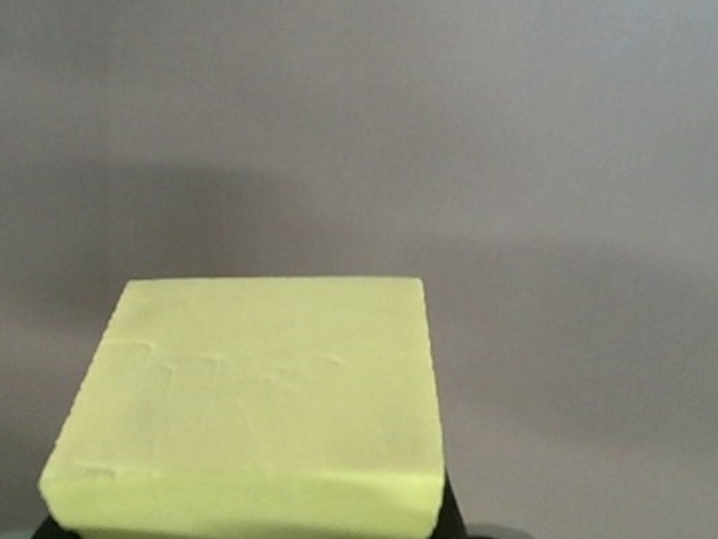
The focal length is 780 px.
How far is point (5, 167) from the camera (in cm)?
29.6
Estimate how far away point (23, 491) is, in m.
0.351
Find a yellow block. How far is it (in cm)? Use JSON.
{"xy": [244, 471], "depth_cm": 11.8}
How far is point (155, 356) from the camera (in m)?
0.148
